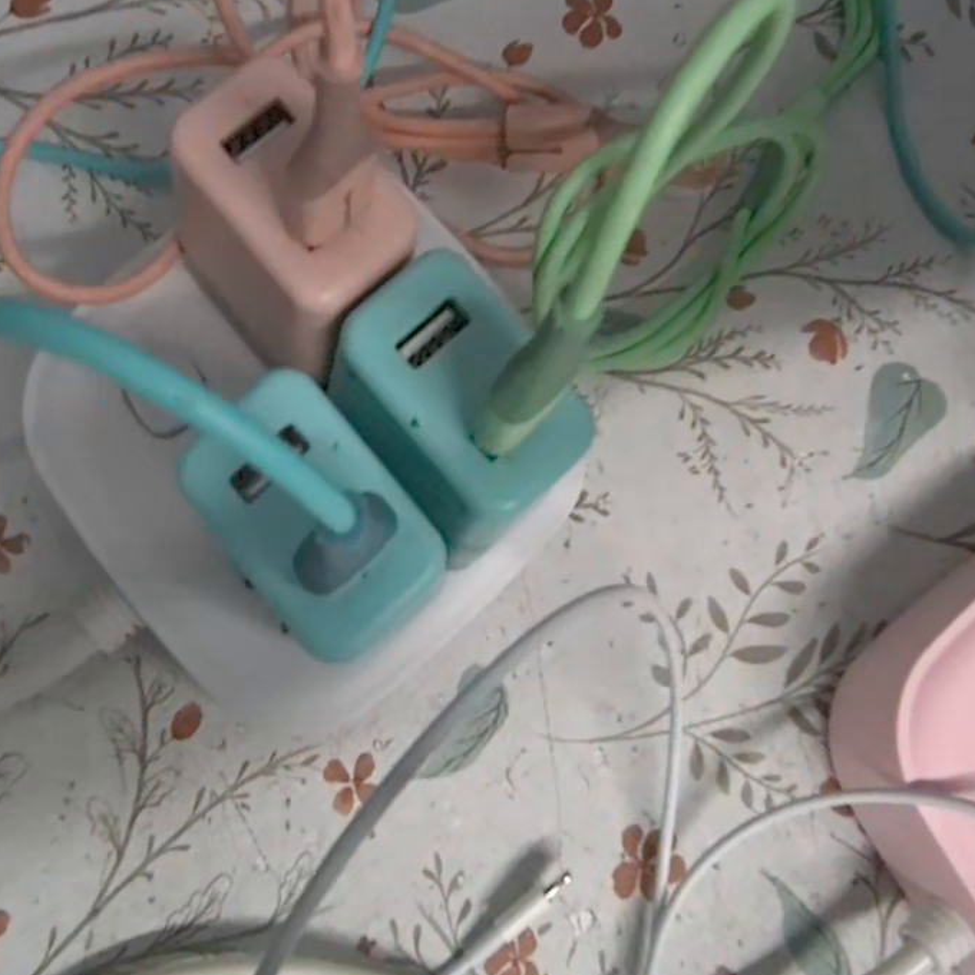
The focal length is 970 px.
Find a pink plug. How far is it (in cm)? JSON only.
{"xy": [287, 248], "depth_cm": 15.3}
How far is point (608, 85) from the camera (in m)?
0.253
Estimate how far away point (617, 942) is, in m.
0.212
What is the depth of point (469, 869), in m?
0.212
